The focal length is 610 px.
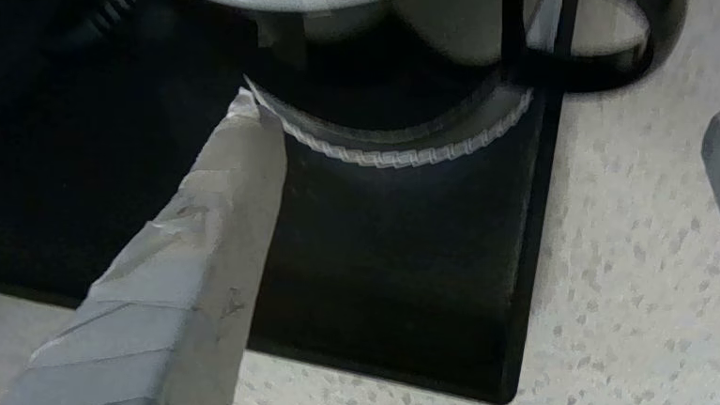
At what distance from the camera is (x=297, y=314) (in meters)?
0.19

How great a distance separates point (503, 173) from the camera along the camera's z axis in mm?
184

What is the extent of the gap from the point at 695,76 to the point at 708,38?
1.5cm

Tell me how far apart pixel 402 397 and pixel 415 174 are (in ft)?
0.22

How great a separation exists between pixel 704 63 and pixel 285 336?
0.527 ft

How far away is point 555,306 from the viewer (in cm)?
17.8

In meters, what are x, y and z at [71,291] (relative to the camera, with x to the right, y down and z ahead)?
(-0.090, 0.028, 0.207)

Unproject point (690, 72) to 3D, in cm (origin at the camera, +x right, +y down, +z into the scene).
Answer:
(10.8, -4.2, 18.3)

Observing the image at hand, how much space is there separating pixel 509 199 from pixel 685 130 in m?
0.06

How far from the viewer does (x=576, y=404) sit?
6.68 inches

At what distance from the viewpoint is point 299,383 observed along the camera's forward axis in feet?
0.62

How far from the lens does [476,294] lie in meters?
0.18

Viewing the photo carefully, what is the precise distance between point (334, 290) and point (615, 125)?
4.04 inches

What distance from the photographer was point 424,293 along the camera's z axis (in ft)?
0.60

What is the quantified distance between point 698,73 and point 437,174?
0.303ft

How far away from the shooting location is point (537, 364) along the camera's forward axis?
17.5 cm

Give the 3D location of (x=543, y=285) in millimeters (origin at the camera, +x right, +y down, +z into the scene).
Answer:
(56, 25, 180)

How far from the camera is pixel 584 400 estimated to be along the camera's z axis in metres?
0.17
